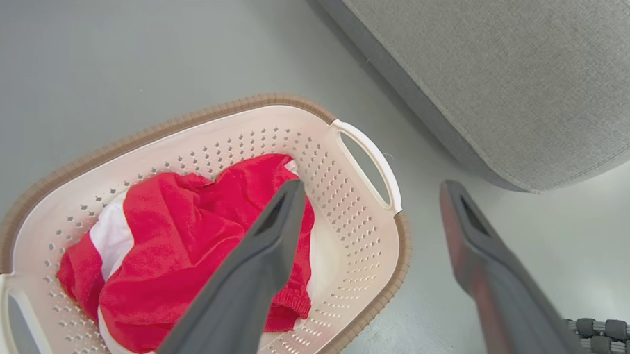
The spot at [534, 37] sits 26.8cm from the camera.
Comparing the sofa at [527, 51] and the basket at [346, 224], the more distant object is the basket.
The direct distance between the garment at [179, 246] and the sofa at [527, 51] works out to 34.2cm.
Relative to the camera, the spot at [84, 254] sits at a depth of 27.0cm.
